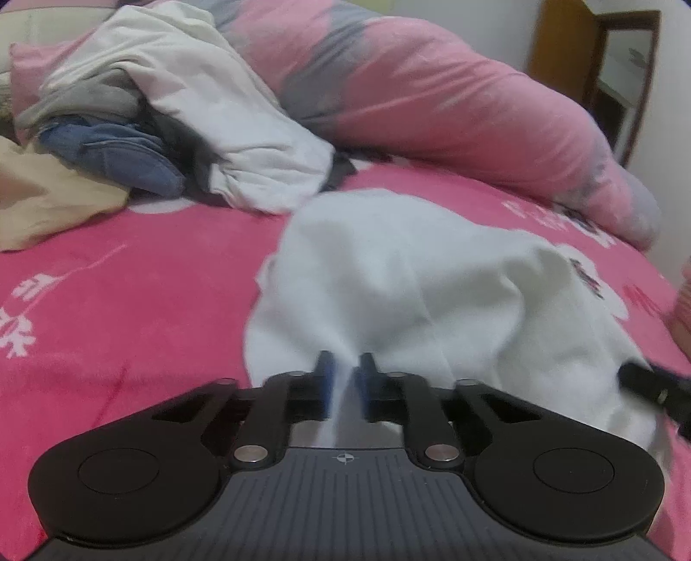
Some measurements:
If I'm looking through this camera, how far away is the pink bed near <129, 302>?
18.2 cm.
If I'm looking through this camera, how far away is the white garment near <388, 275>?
14.9 cm.
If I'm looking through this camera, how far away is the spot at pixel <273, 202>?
33.4 cm.
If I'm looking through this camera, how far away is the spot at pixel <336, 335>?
14.8 cm.
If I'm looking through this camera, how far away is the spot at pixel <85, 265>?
20.1 cm.
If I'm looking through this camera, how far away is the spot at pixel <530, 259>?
13.7 cm.
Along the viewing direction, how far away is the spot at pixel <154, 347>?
15.7 cm.
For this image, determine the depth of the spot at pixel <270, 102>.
44.7 cm.
